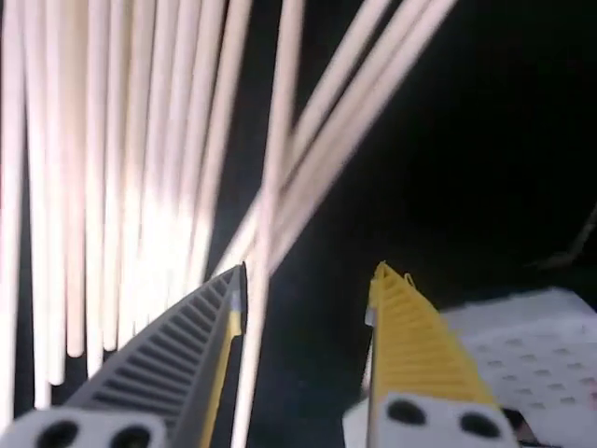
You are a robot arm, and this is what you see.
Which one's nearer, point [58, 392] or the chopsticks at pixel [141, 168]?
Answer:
In the depth comparison of point [58, 392] and the chopsticks at pixel [141, 168], the closer one is the chopsticks at pixel [141, 168].
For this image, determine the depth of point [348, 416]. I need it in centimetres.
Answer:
The range from the camera to point [348, 416] is 18.0 cm.
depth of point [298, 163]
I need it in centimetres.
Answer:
Along the camera's viewing axis, point [298, 163] is 14.2 cm out.
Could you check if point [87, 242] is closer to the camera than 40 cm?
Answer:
yep
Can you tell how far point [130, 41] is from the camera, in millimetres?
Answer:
Point [130, 41] sits 133 mm from the camera.
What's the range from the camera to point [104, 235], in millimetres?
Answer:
In camera coordinates, point [104, 235] has a depth of 160 mm.
